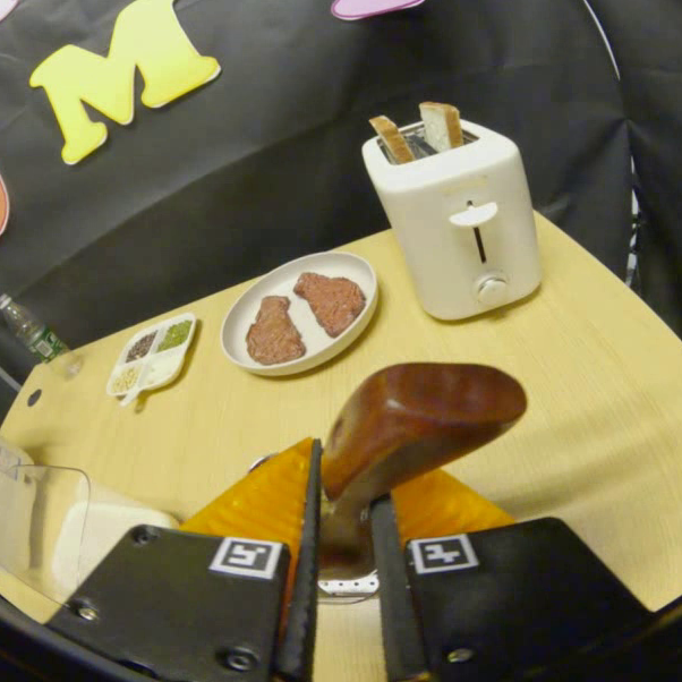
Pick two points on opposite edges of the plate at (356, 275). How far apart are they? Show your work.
Actual span ≈ 20.7 cm
Opposite edges: (226, 353), (375, 278)
Span in the image = √((375 − 226)² + (353 − 278)²) = 167 px
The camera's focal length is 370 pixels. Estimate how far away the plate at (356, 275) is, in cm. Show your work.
Distance from the camera = focal length × actual span ÷ span in the image = 370 × 20.7 ÷ 167 = 45.9 cm
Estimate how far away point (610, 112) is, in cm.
51.5
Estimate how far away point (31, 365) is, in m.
0.777
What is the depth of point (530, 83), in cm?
50.3
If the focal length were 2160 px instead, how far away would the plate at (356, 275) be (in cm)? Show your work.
Distance from the camera = focal length × actual span ÷ span in the image = 2160 × 20.7 ÷ 167 = 267.7 cm
